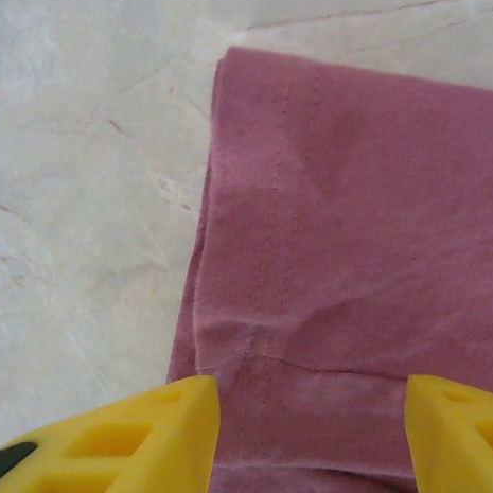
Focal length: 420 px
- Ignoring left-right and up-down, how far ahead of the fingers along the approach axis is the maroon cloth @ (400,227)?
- Roughly 1.2 inches
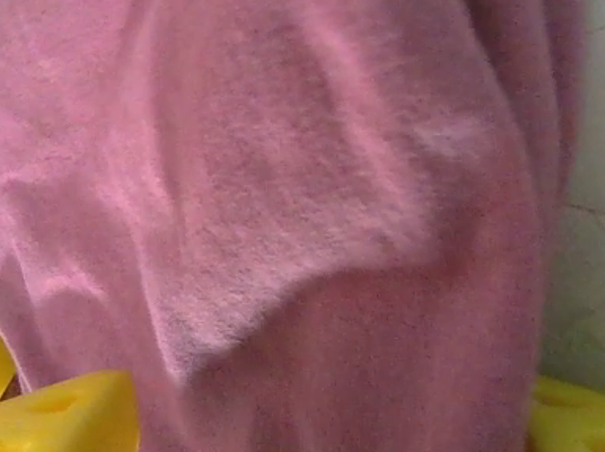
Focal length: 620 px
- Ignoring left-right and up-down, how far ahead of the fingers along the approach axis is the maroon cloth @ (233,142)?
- Roughly 0.4 inches
